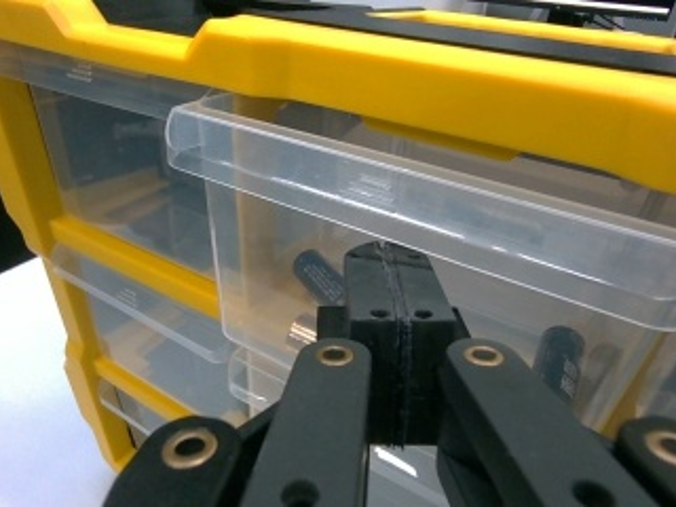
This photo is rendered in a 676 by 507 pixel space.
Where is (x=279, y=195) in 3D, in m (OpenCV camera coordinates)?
(-0.012, -0.012, 0.093)

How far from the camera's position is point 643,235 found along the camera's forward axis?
0.066m

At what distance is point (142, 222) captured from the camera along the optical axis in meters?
0.196

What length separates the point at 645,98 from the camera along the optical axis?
80 mm

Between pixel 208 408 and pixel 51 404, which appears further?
pixel 51 404

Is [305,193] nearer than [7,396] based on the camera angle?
Yes

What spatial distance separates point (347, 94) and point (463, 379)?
0.072m

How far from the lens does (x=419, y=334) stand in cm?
8.1

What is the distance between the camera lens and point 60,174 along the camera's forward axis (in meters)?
0.211

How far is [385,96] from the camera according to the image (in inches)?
4.12

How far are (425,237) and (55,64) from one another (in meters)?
0.150

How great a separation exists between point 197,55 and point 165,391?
186 millimetres

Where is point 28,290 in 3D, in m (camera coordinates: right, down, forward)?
(-0.342, 0.041, 0.508)

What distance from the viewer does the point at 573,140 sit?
89 mm

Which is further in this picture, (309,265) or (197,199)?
(197,199)

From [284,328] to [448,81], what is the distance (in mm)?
95

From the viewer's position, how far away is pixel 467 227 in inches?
3.07

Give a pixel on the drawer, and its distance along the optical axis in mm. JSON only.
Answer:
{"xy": [446, 227], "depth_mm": 80}
